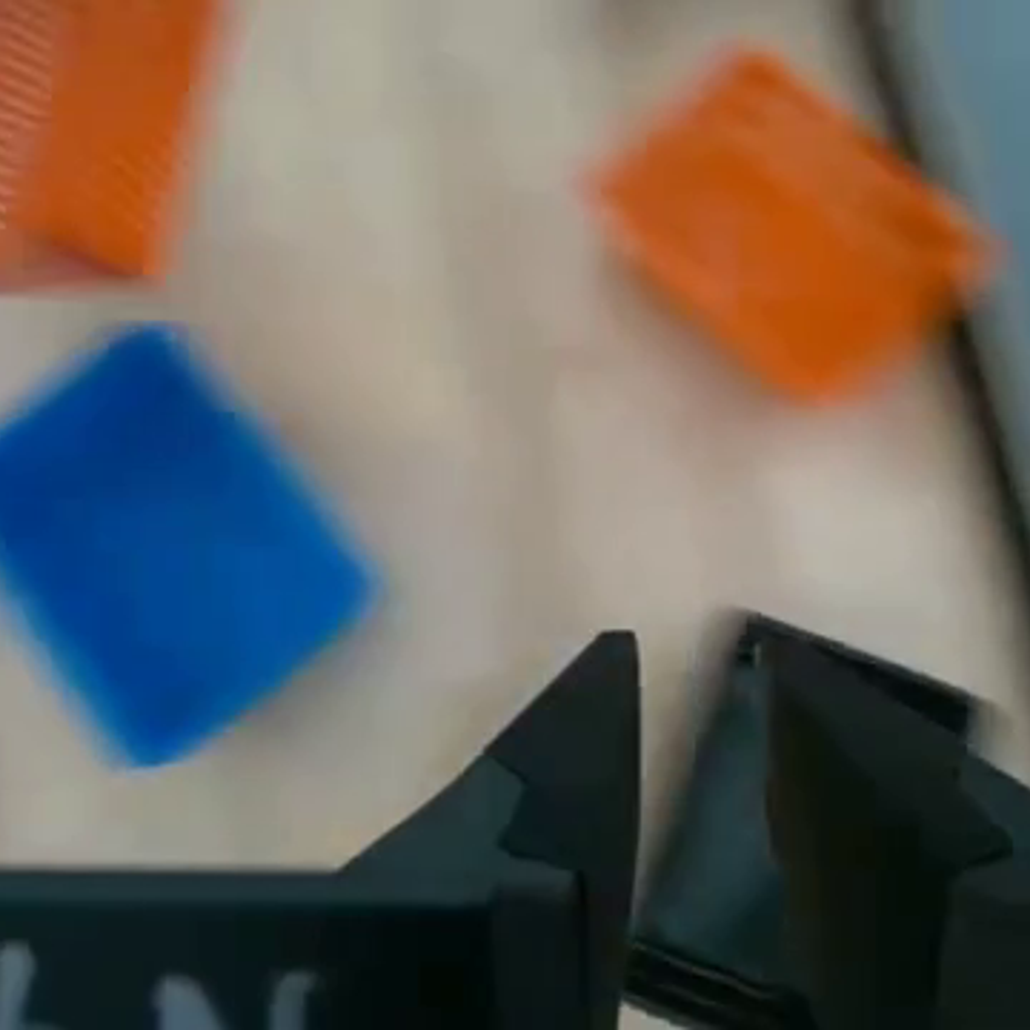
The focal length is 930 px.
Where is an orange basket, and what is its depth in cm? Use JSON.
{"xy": [768, 213], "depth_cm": 47.4}
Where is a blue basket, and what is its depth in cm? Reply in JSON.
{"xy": [138, 519], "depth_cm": 43.3}
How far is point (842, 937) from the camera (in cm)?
7.0
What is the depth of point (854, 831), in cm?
6.8
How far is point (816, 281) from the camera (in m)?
0.466
